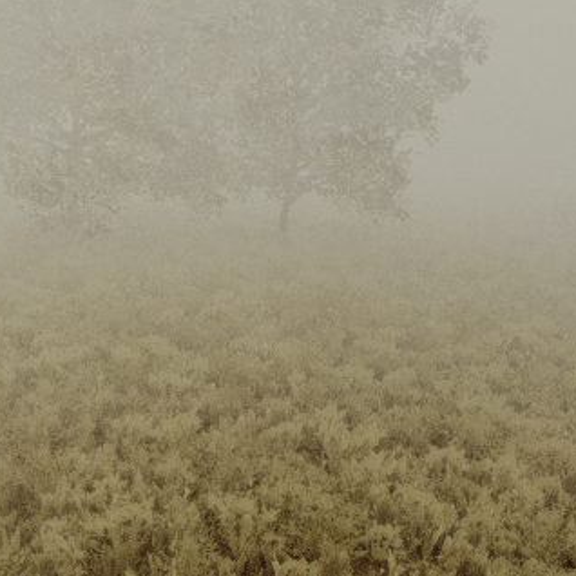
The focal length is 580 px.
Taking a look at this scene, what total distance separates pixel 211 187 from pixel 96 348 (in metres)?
12.0

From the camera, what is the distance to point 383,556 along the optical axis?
561 cm

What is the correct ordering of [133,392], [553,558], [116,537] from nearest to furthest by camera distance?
[116,537] → [553,558] → [133,392]

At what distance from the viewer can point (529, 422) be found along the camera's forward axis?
7856 millimetres

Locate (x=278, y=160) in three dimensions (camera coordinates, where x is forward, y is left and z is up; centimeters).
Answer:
(2407, 39, 525)

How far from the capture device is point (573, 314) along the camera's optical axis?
1428 centimetres

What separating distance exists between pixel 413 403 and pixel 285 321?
11.5 feet

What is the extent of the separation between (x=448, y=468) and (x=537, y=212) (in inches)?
1317

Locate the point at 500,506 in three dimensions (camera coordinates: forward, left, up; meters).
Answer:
(6.02, -2.25, -2.30)

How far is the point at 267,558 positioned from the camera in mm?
5287

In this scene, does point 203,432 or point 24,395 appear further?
point 24,395

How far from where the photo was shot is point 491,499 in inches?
257

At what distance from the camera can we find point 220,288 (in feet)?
45.5

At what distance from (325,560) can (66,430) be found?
11.6 feet

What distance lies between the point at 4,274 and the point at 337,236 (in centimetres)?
1238

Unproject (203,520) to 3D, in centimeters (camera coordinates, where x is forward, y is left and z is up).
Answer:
(586, 85, -237)

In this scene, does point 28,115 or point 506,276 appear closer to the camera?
point 506,276

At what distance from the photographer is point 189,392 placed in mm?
8137

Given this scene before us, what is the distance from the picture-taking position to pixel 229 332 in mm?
10646

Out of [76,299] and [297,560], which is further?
[76,299]

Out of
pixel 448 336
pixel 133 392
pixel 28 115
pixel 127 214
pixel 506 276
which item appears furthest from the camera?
pixel 127 214

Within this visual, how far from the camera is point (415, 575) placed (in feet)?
17.3
